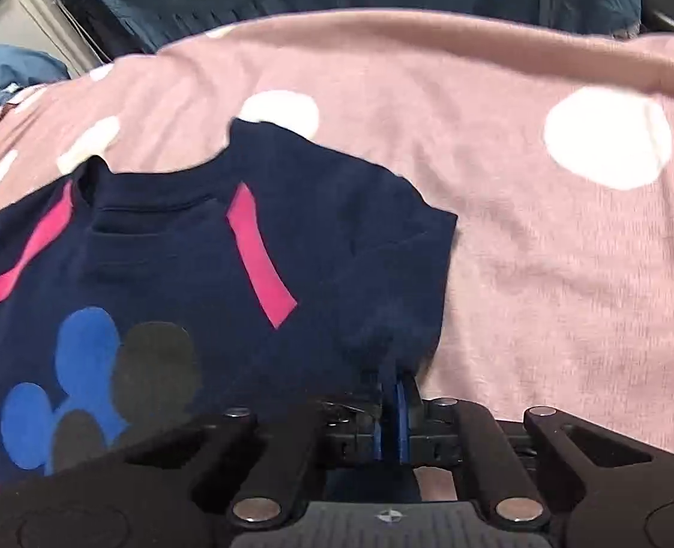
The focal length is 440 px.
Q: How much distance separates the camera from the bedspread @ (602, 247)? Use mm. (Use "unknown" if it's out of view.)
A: 155
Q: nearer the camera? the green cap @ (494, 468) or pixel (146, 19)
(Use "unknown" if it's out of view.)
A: unknown
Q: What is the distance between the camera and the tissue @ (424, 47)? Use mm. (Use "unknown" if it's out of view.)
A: unknown
